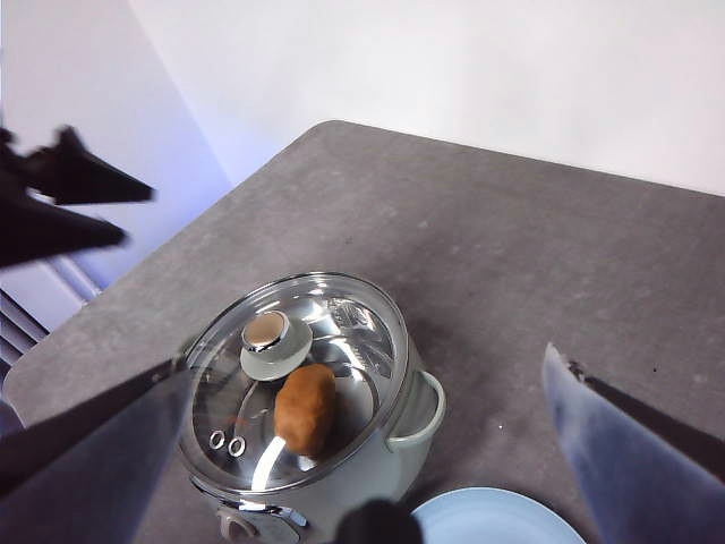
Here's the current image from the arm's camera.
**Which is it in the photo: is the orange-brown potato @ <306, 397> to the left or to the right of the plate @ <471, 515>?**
Left.

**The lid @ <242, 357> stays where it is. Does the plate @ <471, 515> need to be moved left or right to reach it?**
Left.

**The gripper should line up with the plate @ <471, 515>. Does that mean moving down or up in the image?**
Down.

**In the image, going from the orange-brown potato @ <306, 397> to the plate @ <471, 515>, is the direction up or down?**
Down.

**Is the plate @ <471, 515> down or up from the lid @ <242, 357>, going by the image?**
Down.

